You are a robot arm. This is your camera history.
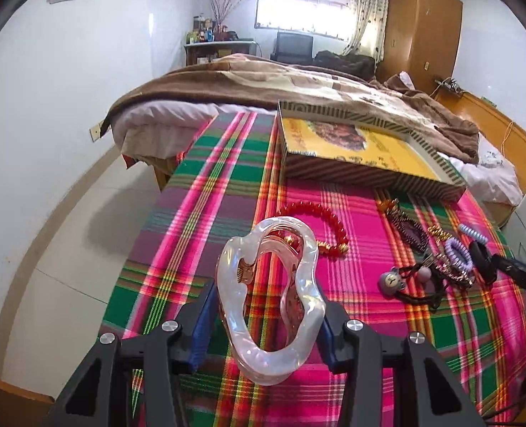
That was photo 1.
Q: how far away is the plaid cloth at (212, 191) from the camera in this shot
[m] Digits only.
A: 0.237
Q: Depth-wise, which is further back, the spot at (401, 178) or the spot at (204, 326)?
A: spot at (401, 178)
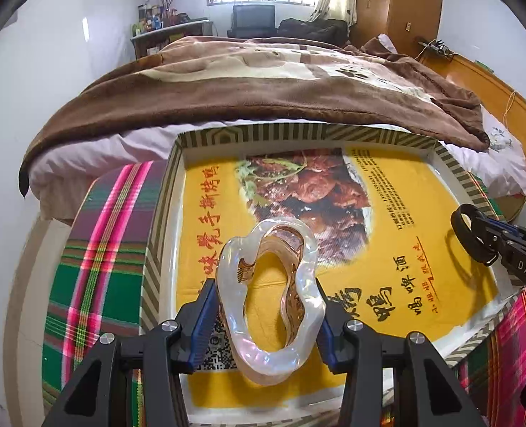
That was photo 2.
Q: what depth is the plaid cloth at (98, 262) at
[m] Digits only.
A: 0.143
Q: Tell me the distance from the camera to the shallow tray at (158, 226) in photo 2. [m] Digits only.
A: 0.134
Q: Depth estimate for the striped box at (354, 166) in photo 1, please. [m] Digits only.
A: 0.245
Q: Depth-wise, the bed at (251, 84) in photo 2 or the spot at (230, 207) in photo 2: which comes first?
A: spot at (230, 207) in photo 2
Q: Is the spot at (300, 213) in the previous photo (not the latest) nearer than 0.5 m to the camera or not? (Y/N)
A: Y
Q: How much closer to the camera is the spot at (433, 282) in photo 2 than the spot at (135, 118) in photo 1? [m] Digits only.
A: 0.391
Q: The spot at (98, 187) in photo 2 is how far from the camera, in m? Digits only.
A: 0.199
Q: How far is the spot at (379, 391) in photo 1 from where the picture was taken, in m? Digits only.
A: 0.039
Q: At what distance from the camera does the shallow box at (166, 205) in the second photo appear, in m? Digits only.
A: 0.151
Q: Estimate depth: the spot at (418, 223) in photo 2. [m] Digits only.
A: 0.169
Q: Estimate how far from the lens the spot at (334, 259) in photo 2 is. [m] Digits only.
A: 0.147
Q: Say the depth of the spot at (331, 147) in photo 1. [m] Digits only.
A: 0.333
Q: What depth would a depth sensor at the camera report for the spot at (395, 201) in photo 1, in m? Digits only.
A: 0.234
